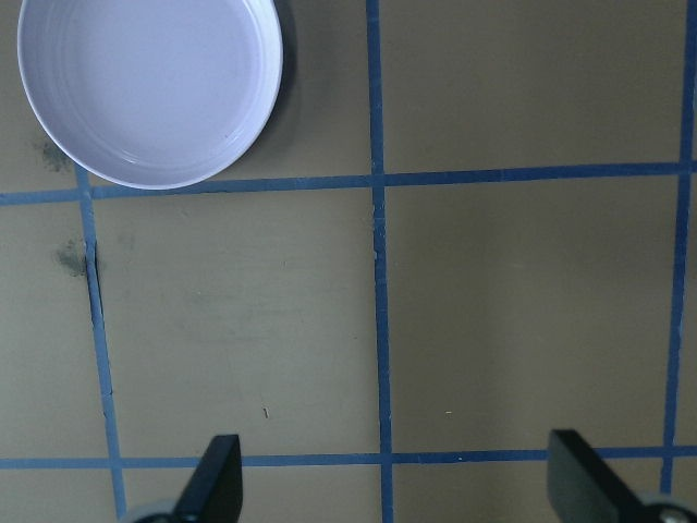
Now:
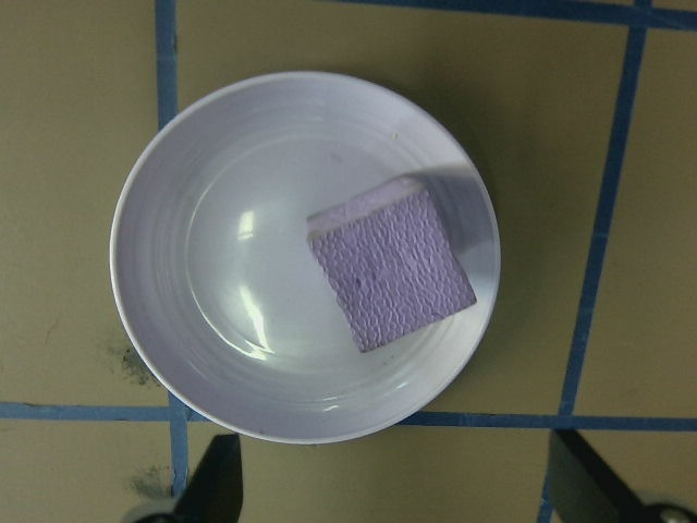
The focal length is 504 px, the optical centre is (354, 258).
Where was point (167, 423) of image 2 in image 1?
[77, 202]
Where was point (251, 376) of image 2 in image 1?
[128, 152]
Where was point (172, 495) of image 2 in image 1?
[86, 263]
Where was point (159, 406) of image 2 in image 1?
[71, 189]
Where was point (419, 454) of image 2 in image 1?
[267, 217]
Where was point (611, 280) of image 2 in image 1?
[390, 55]
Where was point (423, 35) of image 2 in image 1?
out of view
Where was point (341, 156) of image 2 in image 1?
out of view
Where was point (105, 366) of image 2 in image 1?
[31, 159]
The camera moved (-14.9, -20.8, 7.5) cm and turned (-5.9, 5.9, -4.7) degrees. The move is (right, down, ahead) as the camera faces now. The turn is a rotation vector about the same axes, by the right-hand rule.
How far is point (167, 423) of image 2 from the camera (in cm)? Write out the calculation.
Same point in image 1: (77, 202)
Lens distortion: small
With the camera's turn undone = (77, 202) rotated by (5.9, -5.9, 4.7) degrees = (7, 116)
Shift in y = 116 - 423 = -307 px
Pixels from centre = 116 - 258 = -142 px
Depth = (focal length * move down - pixels from centre * move ahead) / shift = (504 * (-20.8) - (-142) * 7.5) / (-307) = (-10483.2 - (-1065)) / (-307) = -9418.2 / (-307) = 30.7 cm
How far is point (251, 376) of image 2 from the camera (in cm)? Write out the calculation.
Same point in image 1: (128, 152)
Lens distortion: small
With the camera's turn undone = (128, 152) rotated by (5.9, -5.9, 4.7) degrees = (67, 67)
Shift in y = 67 - 376 = -309 px
Pixels from centre = 67 - 258 = -191 px
Depth = (focal length * move down - pixels from centre * move ahead) / shift = (504 * (-20.8) - (-191) * 7.5) / (-309) = (-10483.2 - (-1432.5)) / (-309) = -9050.7 / (-309) = 29.3 cm
